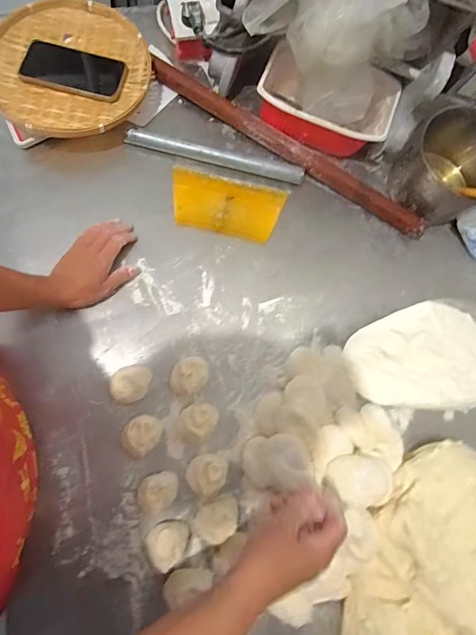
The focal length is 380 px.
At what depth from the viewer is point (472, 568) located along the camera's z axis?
1.573 feet

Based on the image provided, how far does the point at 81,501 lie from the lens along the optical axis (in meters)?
0.500

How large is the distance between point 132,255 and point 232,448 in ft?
1.036

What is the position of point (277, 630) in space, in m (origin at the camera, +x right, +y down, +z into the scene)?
(0.044, 0.393, 0.530)

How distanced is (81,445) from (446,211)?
0.641 metres

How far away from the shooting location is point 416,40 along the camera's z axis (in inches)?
19.95

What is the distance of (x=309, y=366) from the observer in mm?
585

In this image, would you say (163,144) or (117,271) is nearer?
(117,271)

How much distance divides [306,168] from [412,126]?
161 millimetres

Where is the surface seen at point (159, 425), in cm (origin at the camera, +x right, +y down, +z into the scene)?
(-11.1, 14.7, 52.7)

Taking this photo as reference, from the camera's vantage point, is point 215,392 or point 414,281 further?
point 414,281

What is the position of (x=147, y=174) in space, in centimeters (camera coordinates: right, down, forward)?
(-15.2, -23.9, 60.8)

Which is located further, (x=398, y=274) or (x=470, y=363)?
(x=398, y=274)

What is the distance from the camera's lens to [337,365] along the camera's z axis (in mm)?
594

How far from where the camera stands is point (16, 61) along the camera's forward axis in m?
0.544

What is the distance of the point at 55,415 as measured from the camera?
0.504 meters

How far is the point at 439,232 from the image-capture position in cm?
68.2

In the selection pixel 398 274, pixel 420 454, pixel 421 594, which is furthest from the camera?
pixel 398 274

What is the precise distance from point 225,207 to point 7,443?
1.429 feet

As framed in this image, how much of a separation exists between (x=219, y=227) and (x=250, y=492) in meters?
0.380

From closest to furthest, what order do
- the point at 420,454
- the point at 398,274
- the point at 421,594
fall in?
the point at 421,594 → the point at 420,454 → the point at 398,274

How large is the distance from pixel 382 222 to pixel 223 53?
1.212 ft

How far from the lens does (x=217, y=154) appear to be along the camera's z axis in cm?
60.1
